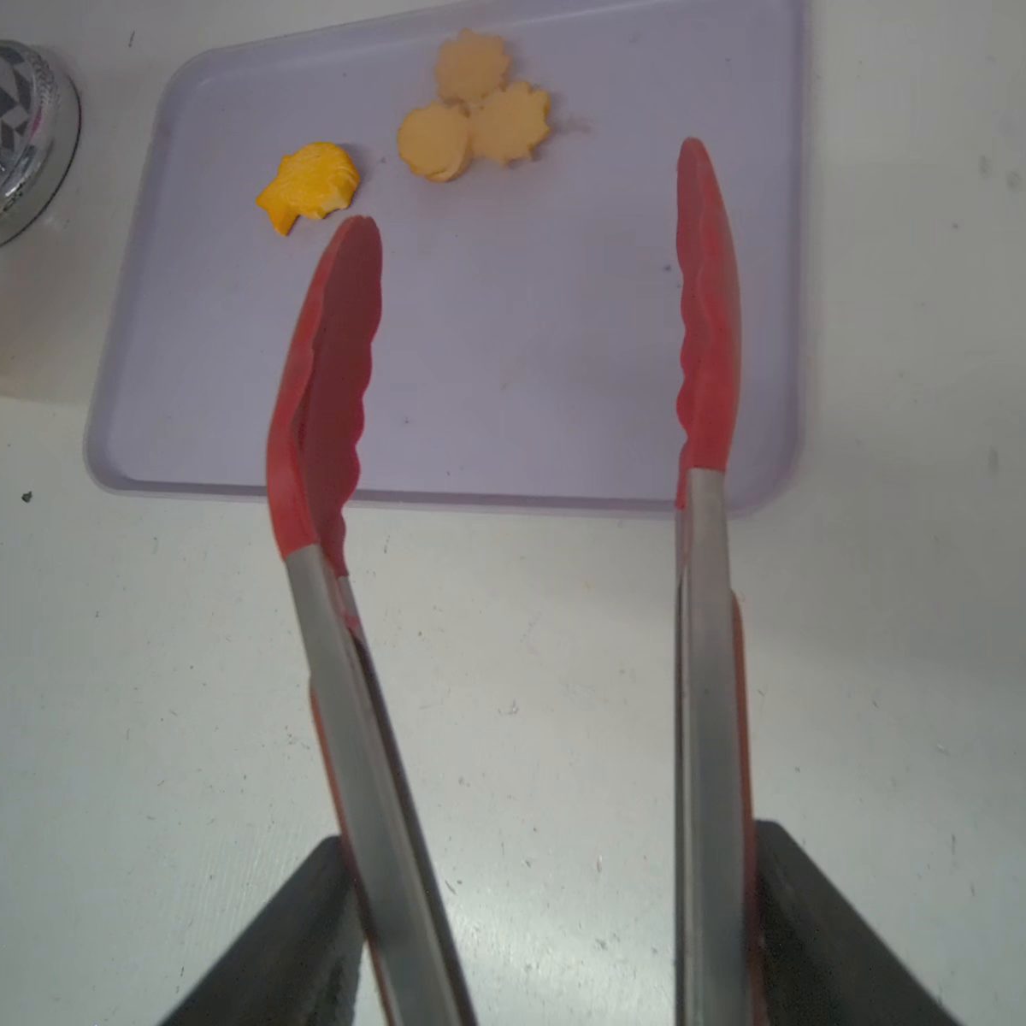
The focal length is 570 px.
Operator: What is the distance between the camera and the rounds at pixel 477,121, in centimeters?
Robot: 30.0 centimeters from the camera.
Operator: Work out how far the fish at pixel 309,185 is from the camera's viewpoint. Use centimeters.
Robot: Estimated at 31.6 centimeters.
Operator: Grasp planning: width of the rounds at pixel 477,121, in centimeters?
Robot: Something like 4.1 centimeters.
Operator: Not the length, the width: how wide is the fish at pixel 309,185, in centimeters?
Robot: I'd estimate 3.9 centimeters.
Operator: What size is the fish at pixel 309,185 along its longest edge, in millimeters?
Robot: 56 millimeters, roughly.
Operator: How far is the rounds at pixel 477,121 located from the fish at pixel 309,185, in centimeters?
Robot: Around 9.7 centimeters, point to point.
